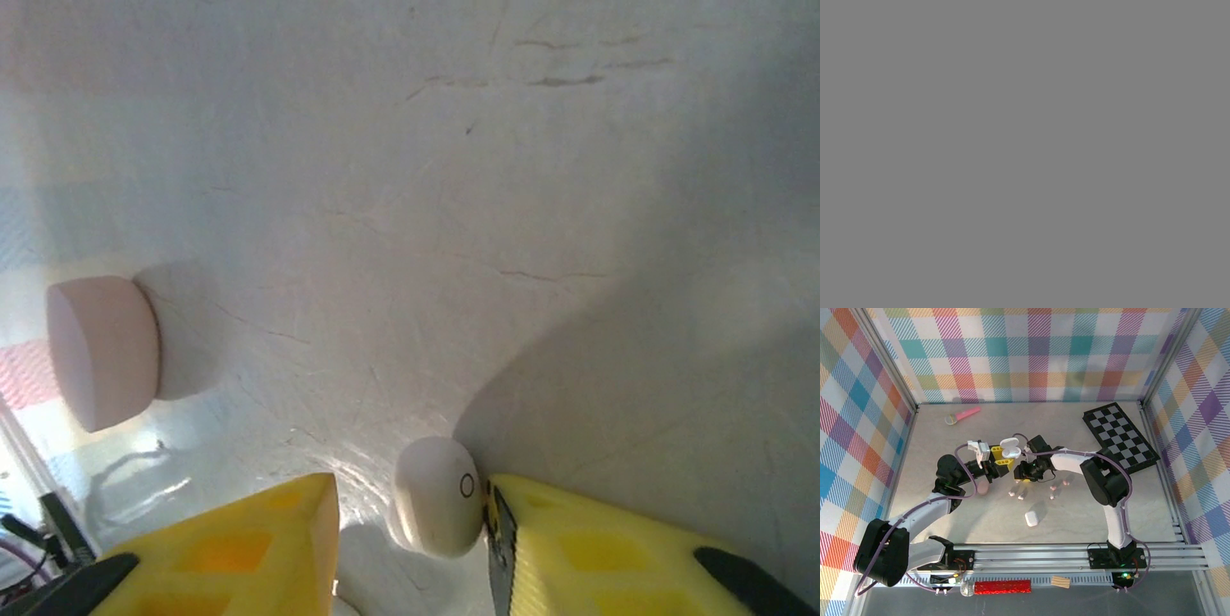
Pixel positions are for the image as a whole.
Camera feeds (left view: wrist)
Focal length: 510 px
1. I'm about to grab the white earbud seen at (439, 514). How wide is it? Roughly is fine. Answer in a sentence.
The white earbud seen at (439, 514) has a width of 16 millimetres.
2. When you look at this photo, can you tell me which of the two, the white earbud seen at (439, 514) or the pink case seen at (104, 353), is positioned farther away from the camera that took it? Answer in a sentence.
Between the white earbud seen at (439, 514) and the pink case seen at (104, 353), the greater distance from the camera belongs to the pink case.
